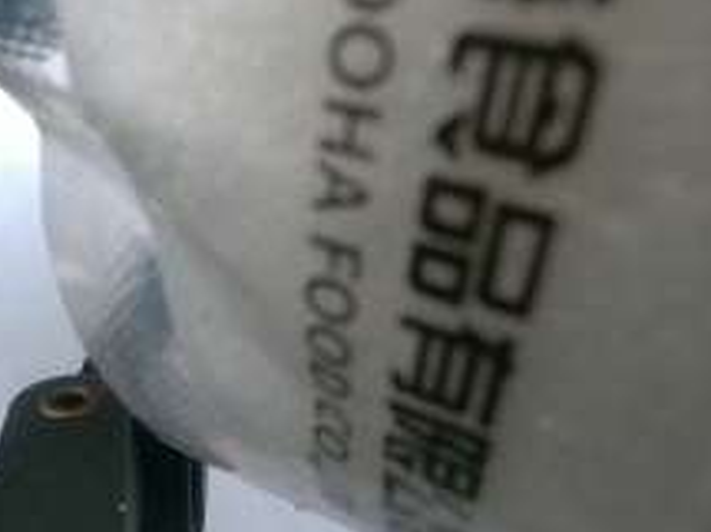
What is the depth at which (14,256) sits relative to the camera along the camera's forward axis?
0.273m

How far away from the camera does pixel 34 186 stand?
0.299 metres

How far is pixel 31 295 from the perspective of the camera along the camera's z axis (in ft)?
0.849

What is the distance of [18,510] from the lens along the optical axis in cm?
6.6

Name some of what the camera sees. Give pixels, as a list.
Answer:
- pouch [547,186]

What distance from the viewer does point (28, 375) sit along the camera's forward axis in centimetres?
23.6

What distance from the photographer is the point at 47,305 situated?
25.5cm
